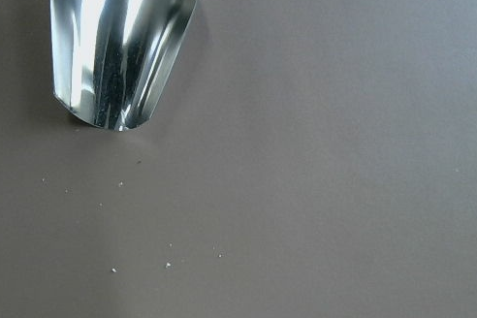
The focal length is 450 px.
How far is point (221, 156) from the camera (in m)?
0.328
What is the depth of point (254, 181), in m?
0.329
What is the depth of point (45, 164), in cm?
32.5
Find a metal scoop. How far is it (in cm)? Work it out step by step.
Position in the image: (121, 34)
Edges: (51, 38), (183, 38)
Apparent size = 183 - 51 = 132 px
Physical size: about 8.9 cm
Depth = focal length * physical size / apparent size = 450 * 8.9 / 132 = 30.3 cm
